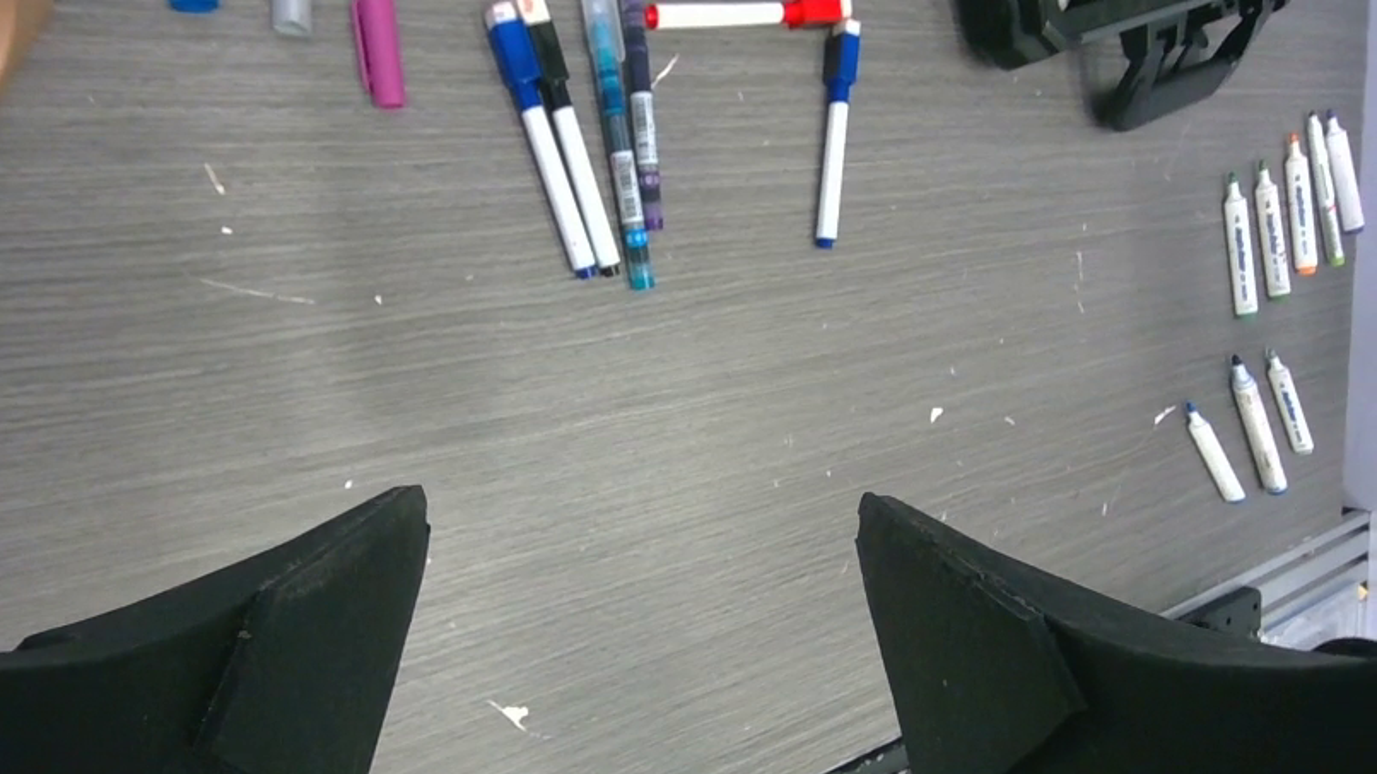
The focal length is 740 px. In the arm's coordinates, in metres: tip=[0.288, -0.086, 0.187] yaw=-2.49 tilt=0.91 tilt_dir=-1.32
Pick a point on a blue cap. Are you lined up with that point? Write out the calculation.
Blue cap: at (509, 38)
Going straight down, the gripper lands at: (456, 436)
Offset right in the picture ≈ 0.018 m
Offset up in the picture ≈ 0.157 m
Picture right, in the arm's axes = (cos(yaw), sin(yaw)) = (cos(-2.49), sin(-2.49)) = (-0.795, -0.606)
Picture up, in the arm's axes = (-sin(yaw), cos(yaw)) = (0.606, -0.795)
Move = offset right * picture right + offset up * picture up = 0.018 * (-0.795, -0.606) + 0.157 * (0.606, -0.795) = (0.081, -0.136) m
Goal = tip + move = (0.288, -0.086) + (0.081, -0.136) = (0.369, -0.222) m
Distance to move = sqrt(0.081^2 + (-0.136)^2) = 0.158 m
Lined up (within 0.02 m)? 0.158 >= 0.02, so no
